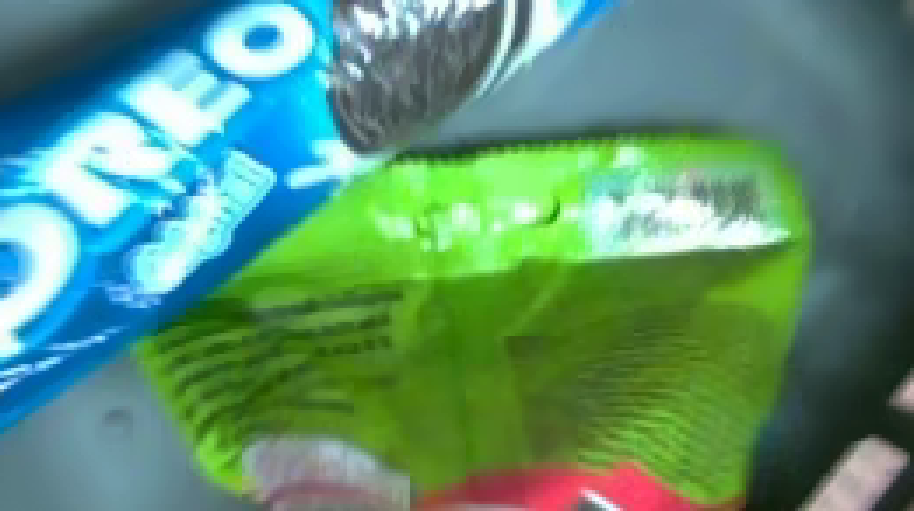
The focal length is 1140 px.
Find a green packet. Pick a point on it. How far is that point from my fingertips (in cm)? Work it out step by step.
Where the fingertips would meet: at (347, 504), depth ≈ 9.5 cm
Green packet: at (513, 327), depth ≈ 22.6 cm
Forward = object depth - fingertip depth = 22.6 - 9.5 = 13.1 cm
Right of the fingertips ≈ 3.2 cm
Down from the fingertips ≈ 1.1 cm
Distance = sqrt(forward^2 + right^2 + down^2) = sqrt(13.1^2 + 3.2^2 + 1.1^2) = 13.5 cm
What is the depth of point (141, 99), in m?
0.212
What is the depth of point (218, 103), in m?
0.214
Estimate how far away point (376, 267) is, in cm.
23.6
